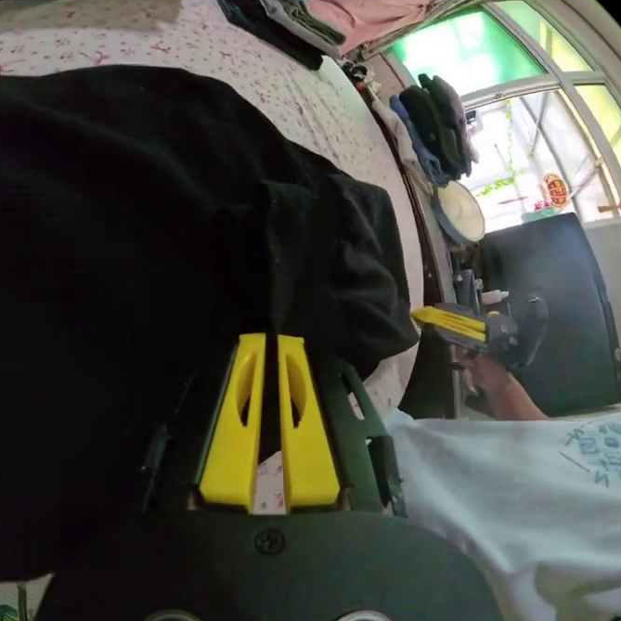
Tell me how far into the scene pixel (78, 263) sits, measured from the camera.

107 millimetres.

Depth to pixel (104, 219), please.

121 millimetres.

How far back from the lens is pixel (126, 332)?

128 millimetres.

